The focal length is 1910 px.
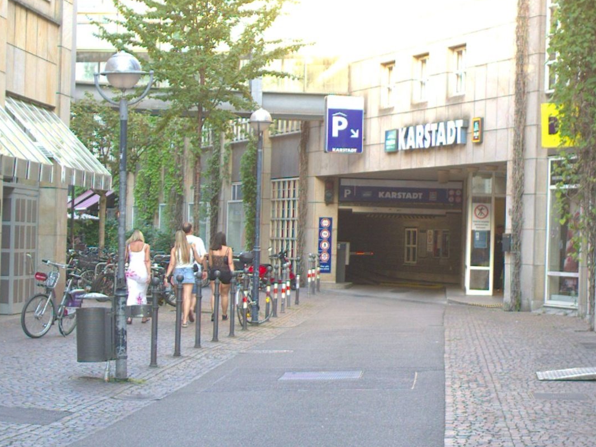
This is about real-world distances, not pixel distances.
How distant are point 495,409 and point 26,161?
12622mm

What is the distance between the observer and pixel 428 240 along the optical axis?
62.1m

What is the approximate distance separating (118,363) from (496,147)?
2405 cm

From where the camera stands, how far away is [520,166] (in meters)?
43.8

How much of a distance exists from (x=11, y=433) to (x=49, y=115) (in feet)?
63.7

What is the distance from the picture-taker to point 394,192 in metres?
55.6

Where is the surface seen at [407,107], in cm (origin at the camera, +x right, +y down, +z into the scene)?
(282, -299, 4969)

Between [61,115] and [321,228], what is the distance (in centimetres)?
2205

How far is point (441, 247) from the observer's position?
60.8 m

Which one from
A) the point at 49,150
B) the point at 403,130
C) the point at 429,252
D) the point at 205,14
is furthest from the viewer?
the point at 429,252

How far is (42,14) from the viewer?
33.8 m

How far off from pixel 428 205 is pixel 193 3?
1795 cm

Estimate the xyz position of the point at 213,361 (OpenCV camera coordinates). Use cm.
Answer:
(-108, 175, 2430)

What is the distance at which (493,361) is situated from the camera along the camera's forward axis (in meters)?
23.5

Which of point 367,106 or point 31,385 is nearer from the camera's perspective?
point 31,385

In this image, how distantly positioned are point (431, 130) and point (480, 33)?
344 cm

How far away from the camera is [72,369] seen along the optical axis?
71.4 ft

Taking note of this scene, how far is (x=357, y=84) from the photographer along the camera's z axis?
2094 inches

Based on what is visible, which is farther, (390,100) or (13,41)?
(390,100)

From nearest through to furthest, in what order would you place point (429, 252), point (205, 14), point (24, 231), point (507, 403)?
1. point (507, 403)
2. point (24, 231)
3. point (205, 14)
4. point (429, 252)

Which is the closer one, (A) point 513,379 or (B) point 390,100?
(A) point 513,379

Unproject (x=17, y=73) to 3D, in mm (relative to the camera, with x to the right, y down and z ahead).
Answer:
(-4658, -2472, 31655)

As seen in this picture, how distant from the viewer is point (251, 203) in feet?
212
